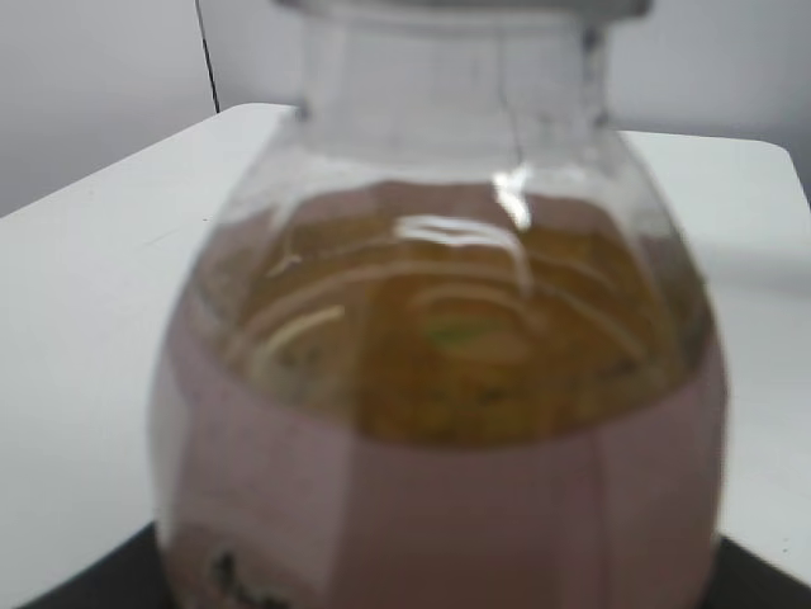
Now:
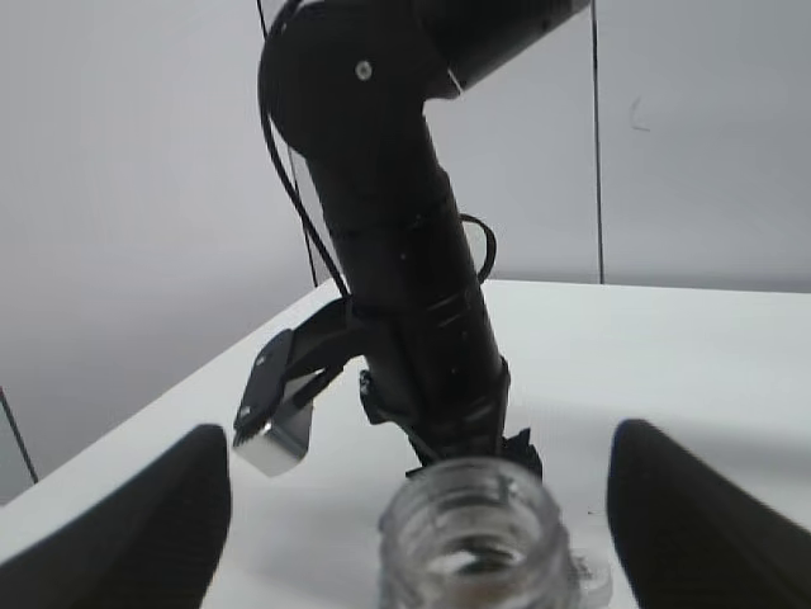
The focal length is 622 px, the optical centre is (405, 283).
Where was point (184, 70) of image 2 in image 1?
out of view
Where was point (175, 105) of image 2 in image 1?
out of view
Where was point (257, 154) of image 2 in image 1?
out of view
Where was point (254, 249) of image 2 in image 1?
[143, 58]
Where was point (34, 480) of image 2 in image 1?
out of view
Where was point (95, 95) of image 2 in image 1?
out of view
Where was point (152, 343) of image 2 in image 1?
[20, 152]
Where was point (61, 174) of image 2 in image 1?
out of view
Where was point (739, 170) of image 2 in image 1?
out of view
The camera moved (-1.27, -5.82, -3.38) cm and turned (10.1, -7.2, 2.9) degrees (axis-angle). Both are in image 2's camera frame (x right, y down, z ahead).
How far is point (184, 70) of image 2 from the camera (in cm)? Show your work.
Match in image 1: out of view, so can't triangulate
Depth ~ 65.5 cm
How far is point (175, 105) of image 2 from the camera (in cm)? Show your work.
Match in image 1: out of view, so can't triangulate
Depth ~ 65.1 cm
